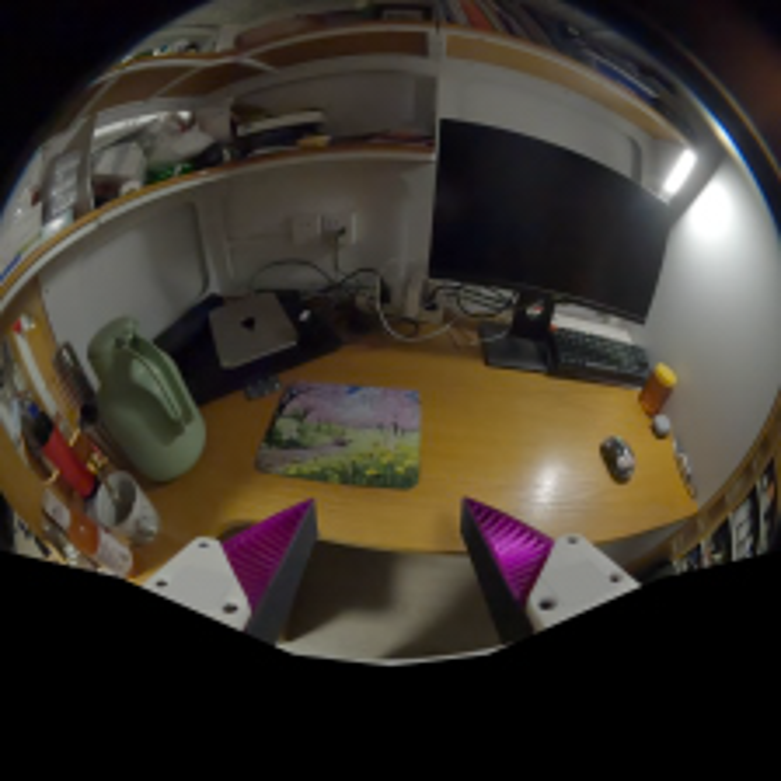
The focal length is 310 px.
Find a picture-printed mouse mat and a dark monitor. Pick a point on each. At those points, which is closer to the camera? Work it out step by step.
Picture-printed mouse mat: at (350, 434), depth ≈ 51.4 cm
Dark monitor: at (542, 210), depth ≈ 44.7 cm
Compare the depths: 44.7 < 51.4
Answer: dark monitor
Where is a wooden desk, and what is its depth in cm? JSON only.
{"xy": [489, 448], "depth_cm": 50.6}
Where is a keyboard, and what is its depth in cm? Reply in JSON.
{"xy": [577, 339], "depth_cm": 66.3}
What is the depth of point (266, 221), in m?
0.74
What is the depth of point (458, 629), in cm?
86.0
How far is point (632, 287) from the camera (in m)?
0.50
